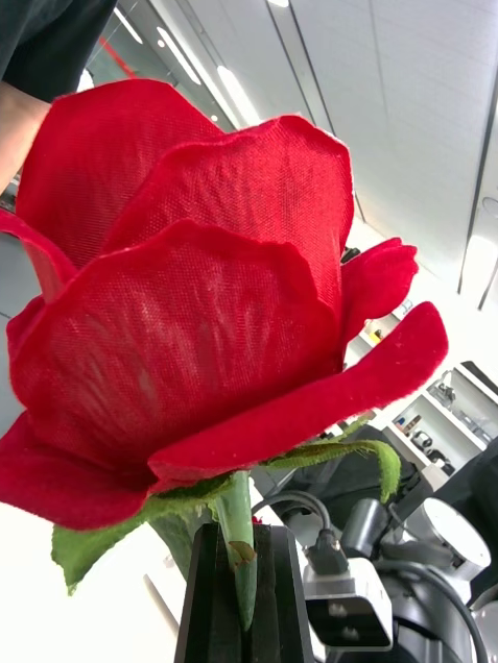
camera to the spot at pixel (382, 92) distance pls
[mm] 3501 mm
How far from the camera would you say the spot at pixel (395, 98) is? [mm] 3444 mm
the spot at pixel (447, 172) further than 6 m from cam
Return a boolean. false
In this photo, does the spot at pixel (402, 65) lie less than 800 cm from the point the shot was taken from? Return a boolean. true
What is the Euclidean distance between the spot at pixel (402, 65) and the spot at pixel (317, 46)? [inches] 39.1 in
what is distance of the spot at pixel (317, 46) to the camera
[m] 3.689 m
